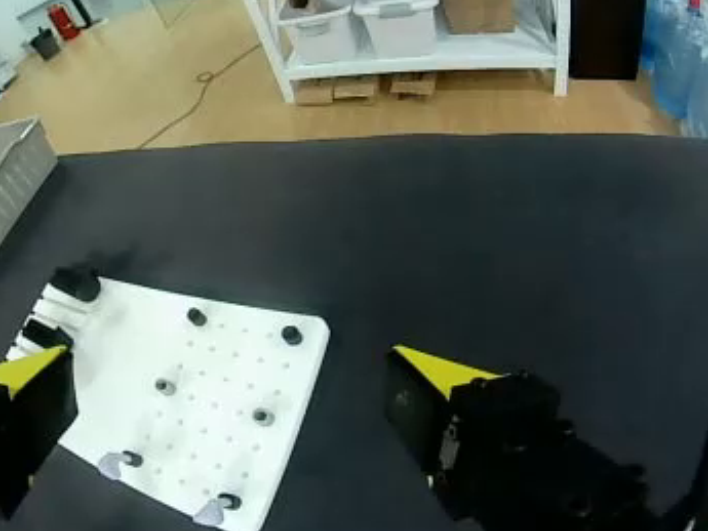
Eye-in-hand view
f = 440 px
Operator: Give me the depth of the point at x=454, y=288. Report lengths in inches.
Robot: 11.9
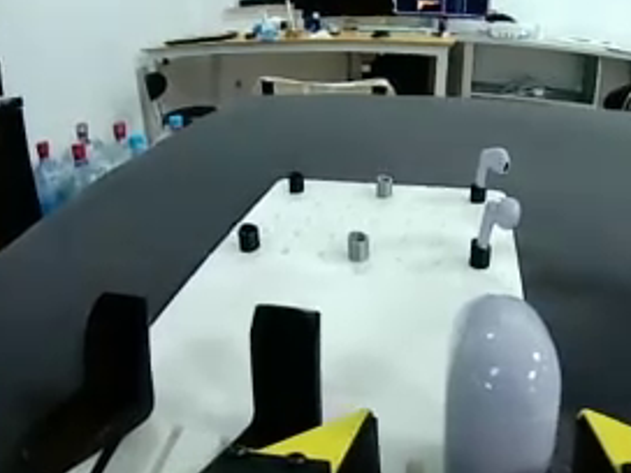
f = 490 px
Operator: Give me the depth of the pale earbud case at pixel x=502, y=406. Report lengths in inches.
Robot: 3.3
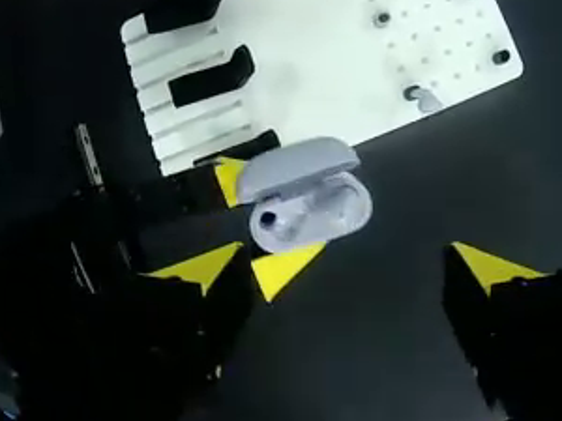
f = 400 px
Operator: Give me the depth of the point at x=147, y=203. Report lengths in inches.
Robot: 6.6
